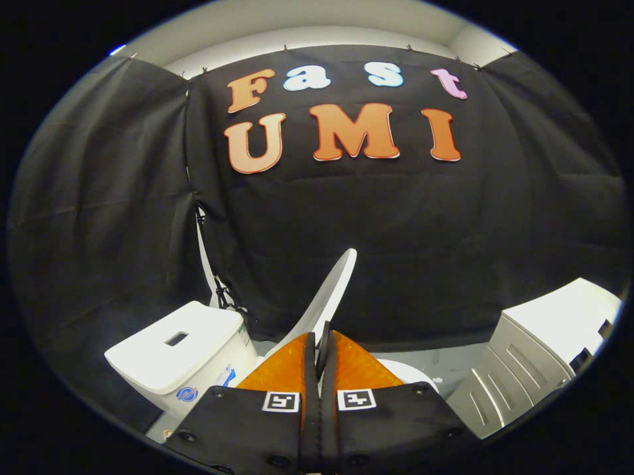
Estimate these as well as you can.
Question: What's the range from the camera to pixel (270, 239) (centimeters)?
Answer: 113.8 centimeters

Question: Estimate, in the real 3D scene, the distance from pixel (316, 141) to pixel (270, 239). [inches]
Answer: 24.4 inches

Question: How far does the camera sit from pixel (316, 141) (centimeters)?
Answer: 94.2 centimeters

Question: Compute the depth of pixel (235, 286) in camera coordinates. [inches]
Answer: 52.8 inches

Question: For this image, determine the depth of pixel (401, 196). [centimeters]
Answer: 93.1 centimeters

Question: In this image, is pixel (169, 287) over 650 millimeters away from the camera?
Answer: yep

